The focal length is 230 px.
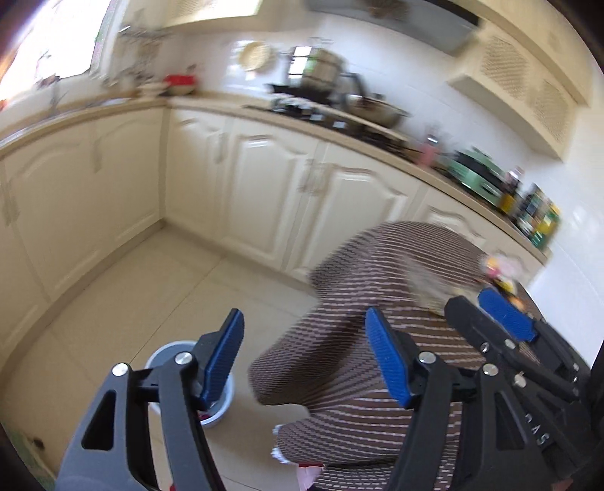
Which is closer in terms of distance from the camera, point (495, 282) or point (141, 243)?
point (495, 282)

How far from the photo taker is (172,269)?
106.3 centimetres

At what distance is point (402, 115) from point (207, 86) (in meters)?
1.339

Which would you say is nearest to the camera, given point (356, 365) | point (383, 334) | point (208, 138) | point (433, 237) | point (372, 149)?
point (383, 334)

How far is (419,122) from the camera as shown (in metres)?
1.045

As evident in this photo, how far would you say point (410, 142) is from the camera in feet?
3.661

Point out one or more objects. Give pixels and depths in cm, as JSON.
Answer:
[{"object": "bucket", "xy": [227, 400], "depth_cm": 47.0}]

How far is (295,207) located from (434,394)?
0.932m

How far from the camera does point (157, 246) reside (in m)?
1.153

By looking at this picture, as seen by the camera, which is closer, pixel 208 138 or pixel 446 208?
pixel 446 208

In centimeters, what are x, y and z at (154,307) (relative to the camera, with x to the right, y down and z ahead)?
(-66.2, 24.5, 85.9)

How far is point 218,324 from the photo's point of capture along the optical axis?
91.7cm

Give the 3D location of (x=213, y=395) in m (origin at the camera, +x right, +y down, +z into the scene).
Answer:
(-0.031, 0.050, 0.065)

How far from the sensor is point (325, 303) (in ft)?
1.124

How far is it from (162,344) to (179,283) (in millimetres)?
344

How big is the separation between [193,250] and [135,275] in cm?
37.5

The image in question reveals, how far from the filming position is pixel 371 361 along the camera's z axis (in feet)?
0.857

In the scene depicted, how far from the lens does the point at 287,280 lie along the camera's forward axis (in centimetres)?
119.0
